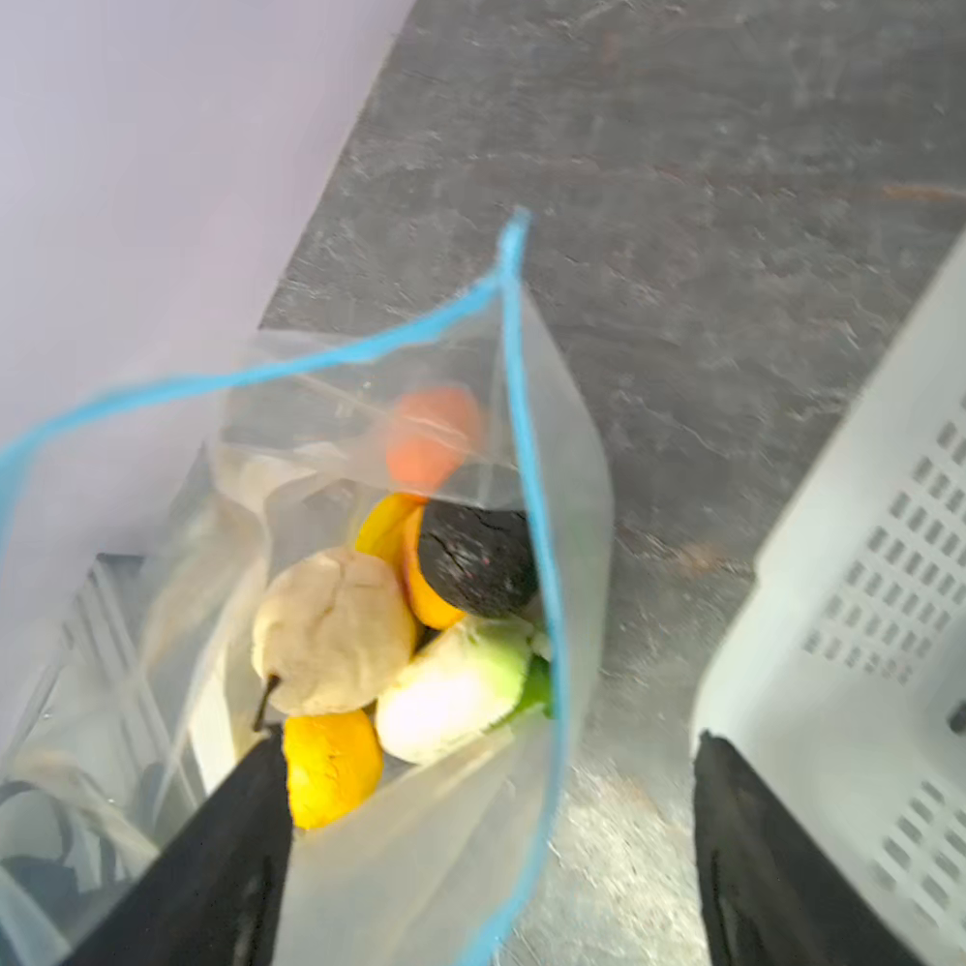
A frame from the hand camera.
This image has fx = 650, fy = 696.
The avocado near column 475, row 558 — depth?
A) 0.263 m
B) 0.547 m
A
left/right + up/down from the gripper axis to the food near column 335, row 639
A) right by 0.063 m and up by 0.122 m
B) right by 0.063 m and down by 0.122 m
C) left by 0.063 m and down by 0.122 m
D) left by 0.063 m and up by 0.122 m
C
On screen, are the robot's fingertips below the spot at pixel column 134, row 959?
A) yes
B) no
B
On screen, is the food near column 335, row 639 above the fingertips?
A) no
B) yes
B
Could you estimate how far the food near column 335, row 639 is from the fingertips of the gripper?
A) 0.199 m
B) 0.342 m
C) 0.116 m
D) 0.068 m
A
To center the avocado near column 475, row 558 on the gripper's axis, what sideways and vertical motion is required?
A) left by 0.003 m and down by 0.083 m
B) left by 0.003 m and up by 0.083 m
A
